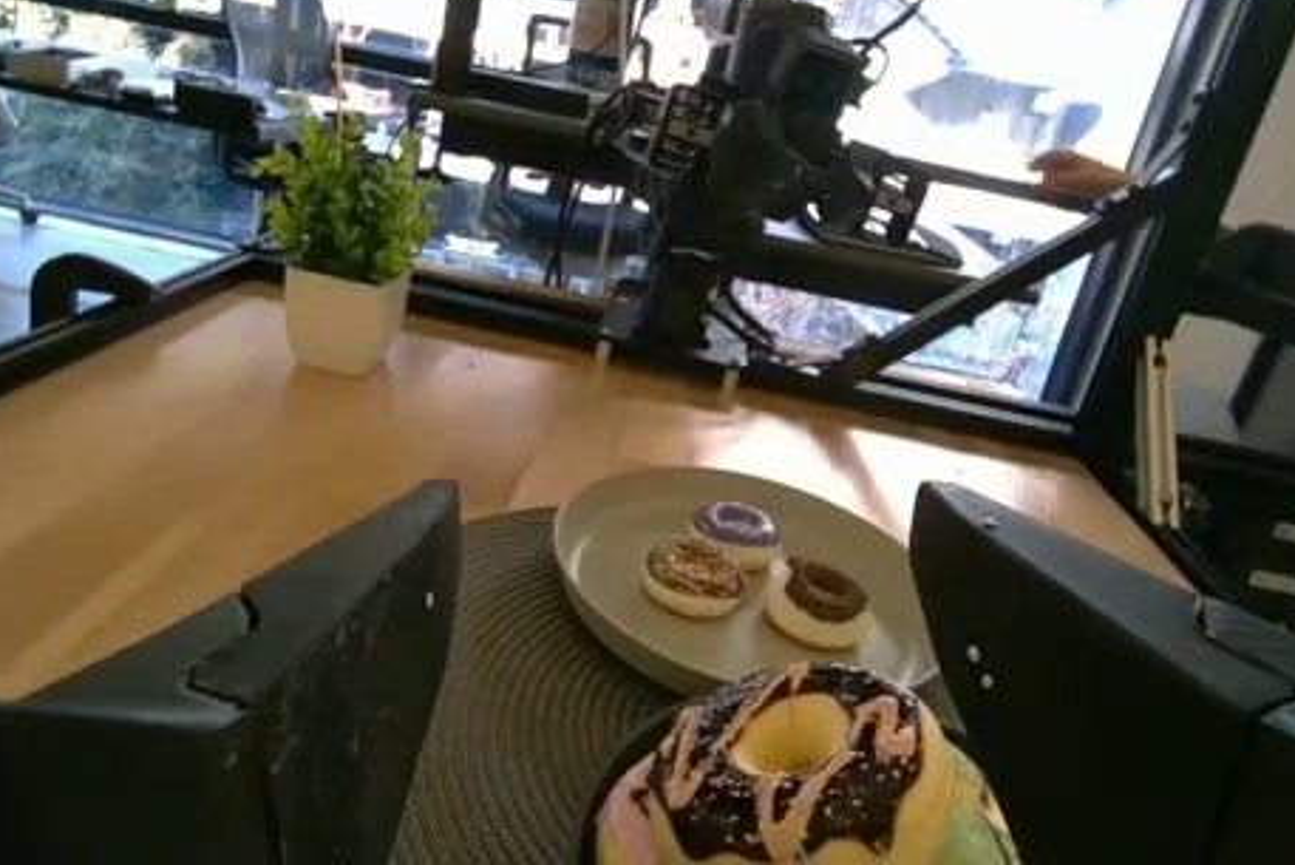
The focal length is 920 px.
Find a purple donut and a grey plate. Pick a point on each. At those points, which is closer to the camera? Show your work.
Purple donut: pixel (732, 523), depth ~ 49.6 cm
Grey plate: pixel (690, 653), depth ~ 40.3 cm
Comparison: 40.3 < 49.6
Answer: grey plate
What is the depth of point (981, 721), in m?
0.092
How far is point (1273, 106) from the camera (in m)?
0.755
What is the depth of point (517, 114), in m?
1.141
